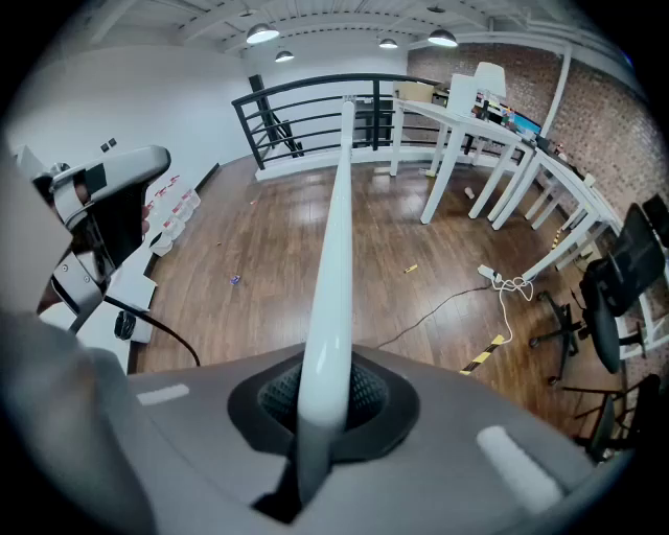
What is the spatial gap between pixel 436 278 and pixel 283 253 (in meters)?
1.04

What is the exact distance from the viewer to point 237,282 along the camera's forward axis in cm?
102.6

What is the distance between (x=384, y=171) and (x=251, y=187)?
1603mm

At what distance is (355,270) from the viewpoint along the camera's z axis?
0.97 meters

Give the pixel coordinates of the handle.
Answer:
(335, 251)

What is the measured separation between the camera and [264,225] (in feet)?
4.29

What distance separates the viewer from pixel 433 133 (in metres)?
3.44

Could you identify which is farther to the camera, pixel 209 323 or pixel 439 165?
pixel 439 165

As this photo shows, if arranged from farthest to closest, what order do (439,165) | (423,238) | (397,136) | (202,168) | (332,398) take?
(202,168), (439,165), (397,136), (423,238), (332,398)

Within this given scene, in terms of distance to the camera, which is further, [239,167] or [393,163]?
[239,167]

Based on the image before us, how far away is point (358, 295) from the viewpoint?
887 mm

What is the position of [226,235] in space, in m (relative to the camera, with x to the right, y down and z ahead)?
(-0.984, -0.263, 1.316)

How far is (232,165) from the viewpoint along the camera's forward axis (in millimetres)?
2422

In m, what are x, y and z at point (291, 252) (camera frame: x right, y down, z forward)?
(-0.285, -0.080, 1.108)

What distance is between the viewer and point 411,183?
4.616 feet

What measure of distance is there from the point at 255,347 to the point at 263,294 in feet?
1.08

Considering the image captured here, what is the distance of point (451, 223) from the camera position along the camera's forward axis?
1082mm

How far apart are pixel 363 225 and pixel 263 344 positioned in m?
1.04
